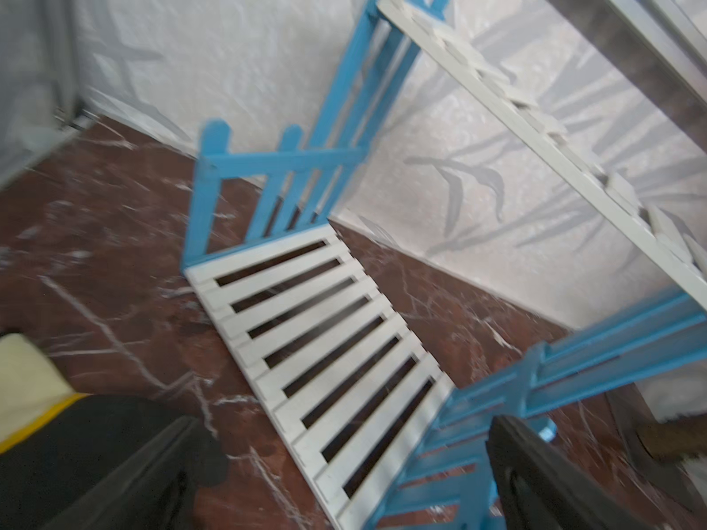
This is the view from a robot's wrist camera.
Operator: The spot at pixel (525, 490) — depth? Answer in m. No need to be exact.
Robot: Roughly 0.08 m
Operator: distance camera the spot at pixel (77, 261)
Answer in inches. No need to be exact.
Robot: Roughly 11 in
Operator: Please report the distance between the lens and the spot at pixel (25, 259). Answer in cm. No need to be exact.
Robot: Roughly 25 cm
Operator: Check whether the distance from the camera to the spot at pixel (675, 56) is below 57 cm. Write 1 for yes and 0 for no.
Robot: 1
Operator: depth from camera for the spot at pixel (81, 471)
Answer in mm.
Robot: Roughly 181 mm
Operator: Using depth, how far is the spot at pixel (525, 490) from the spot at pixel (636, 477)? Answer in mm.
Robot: Roughly 642 mm
